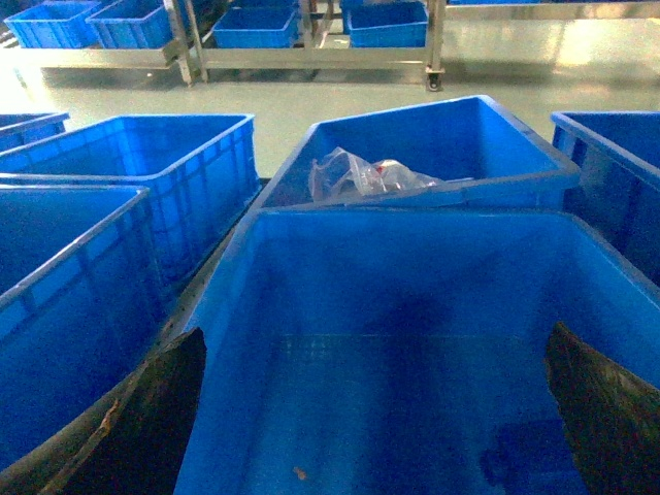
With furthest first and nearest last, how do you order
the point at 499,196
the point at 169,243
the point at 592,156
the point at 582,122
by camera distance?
1. the point at 582,122
2. the point at 592,156
3. the point at 169,243
4. the point at 499,196

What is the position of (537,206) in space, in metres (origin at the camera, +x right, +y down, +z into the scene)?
(0.211, -0.054, 0.439)

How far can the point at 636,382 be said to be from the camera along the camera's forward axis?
0.257 ft

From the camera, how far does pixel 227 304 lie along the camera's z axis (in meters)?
0.32

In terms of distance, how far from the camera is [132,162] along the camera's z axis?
972mm

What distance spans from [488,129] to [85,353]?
0.69 metres

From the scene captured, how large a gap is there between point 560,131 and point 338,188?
0.44m

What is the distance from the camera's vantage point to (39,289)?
0.34 metres

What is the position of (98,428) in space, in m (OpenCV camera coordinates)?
(-0.040, 0.029, 0.068)

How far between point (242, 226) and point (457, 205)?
22.4cm

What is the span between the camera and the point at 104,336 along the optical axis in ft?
1.38

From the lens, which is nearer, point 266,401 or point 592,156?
point 266,401

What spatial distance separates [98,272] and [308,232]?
0.21 meters

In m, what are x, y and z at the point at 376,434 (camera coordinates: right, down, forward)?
(0.036, 0.170, 0.394)

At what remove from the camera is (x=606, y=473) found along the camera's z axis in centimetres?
8.0

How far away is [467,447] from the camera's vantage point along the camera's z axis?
0.38 m

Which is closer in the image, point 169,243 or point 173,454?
point 173,454

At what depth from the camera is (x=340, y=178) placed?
2.302 feet

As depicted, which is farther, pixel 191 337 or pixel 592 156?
pixel 592 156

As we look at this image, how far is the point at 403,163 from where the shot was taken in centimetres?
87.7

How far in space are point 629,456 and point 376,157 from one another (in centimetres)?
84.5

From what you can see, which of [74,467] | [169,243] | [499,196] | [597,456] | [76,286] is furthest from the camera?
[169,243]

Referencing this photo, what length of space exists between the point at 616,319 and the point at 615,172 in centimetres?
36.7
